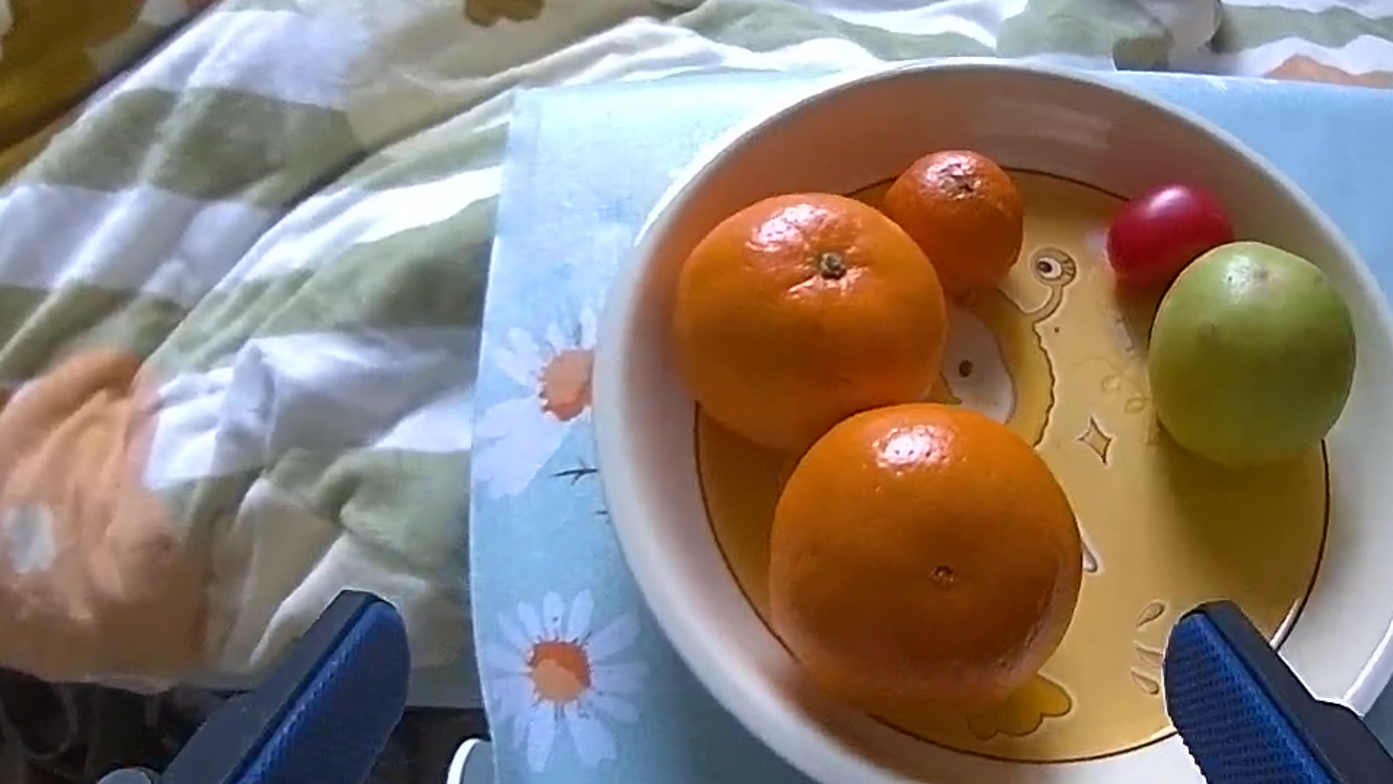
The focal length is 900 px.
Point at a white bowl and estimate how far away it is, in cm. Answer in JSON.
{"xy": [639, 267], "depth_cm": 19.8}
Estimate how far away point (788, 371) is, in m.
0.18
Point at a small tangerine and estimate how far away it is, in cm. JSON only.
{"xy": [956, 212], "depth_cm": 21.3}
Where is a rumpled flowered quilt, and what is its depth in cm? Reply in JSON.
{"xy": [288, 34], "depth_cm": 50.2}
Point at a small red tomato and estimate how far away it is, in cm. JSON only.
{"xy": [1164, 228], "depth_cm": 22.0}
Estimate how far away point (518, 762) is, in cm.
16.7
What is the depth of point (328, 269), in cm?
43.9
